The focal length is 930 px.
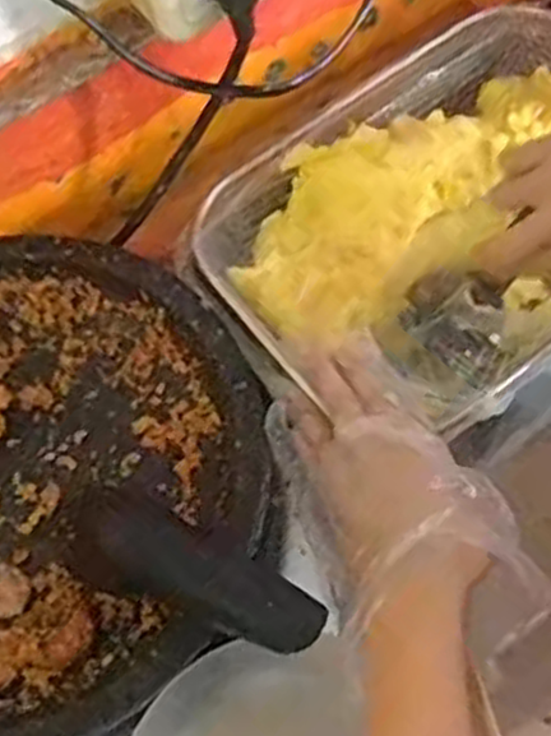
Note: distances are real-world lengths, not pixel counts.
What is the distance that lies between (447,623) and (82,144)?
0.37m

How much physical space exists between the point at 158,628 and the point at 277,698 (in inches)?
2.73

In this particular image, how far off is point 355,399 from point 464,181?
15.5 cm

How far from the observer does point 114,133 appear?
59.8 centimetres

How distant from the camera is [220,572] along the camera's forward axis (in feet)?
1.44

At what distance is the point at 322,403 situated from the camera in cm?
49.5

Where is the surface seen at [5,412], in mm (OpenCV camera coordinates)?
(-157, 27, 549)

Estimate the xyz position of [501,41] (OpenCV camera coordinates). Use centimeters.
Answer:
(14.9, -21.4, 60.6)

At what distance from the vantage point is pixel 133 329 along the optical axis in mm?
554

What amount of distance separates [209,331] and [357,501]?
0.448 ft

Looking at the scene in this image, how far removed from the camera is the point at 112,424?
1.770 ft

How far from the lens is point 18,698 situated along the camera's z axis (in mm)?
466

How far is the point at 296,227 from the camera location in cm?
56.6

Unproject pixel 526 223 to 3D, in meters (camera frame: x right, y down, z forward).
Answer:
(0.129, -0.074, 0.471)

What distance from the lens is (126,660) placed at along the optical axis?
1.530 feet

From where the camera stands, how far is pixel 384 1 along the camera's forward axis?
667 millimetres
